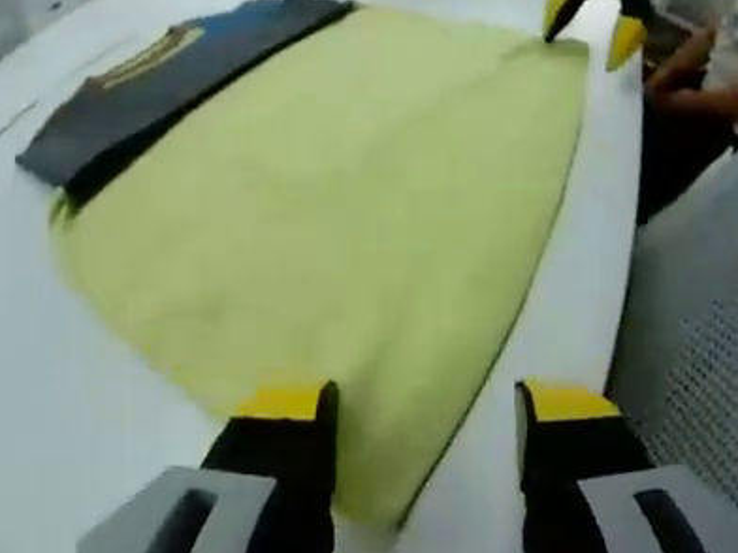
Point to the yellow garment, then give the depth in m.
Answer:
(341, 194), 0.188 m

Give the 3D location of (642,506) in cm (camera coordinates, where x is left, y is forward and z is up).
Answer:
(-4.7, 5.2, -4.5)

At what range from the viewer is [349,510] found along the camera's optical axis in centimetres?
11.2

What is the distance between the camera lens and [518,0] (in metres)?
0.361

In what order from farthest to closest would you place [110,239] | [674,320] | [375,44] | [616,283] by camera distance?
[375,44], [110,239], [616,283], [674,320]

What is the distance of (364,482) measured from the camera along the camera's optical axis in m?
0.117

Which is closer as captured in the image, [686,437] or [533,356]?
[686,437]

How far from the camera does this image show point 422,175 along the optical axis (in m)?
0.192

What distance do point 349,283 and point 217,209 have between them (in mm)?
80

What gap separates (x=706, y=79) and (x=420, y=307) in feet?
3.481

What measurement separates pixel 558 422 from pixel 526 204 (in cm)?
12.1

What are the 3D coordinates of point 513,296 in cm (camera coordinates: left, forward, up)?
(-5.6, 15.1, -0.9)

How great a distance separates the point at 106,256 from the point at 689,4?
1620 mm

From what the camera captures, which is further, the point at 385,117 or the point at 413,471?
the point at 385,117

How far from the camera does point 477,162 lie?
196 mm

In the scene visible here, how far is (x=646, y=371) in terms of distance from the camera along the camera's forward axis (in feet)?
0.413

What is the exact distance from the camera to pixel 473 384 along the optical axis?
13.3cm

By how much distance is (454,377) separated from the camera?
0.135 metres
